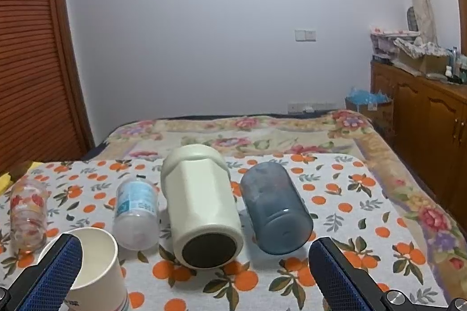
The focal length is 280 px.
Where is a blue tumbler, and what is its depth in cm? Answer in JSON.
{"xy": [281, 219], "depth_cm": 25.5}
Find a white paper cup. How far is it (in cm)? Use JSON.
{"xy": [96, 298], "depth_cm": 17.8}
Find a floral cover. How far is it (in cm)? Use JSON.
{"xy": [343, 130], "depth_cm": 117.4}
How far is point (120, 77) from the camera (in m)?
2.261
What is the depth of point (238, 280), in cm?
25.6
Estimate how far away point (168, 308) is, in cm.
23.3
